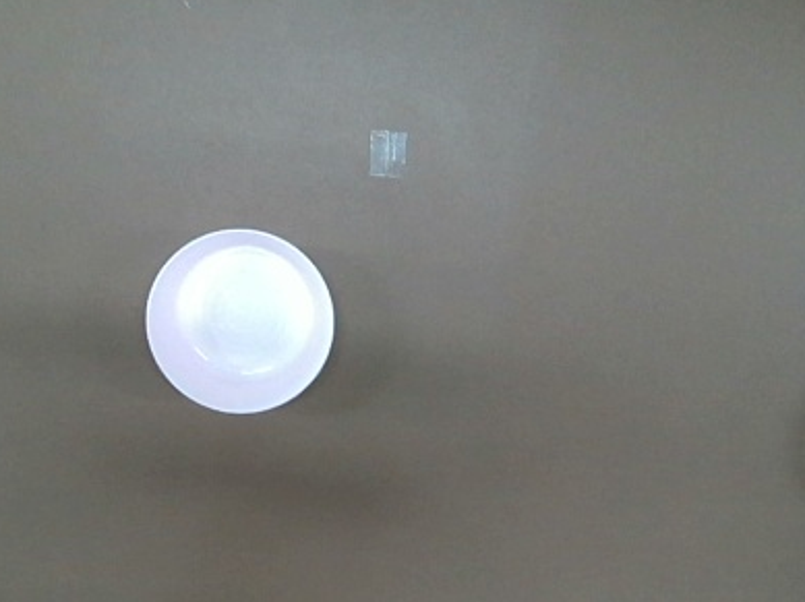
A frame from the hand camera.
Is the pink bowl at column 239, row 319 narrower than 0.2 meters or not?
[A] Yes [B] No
A

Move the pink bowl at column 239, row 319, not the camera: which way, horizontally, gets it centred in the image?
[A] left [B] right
B

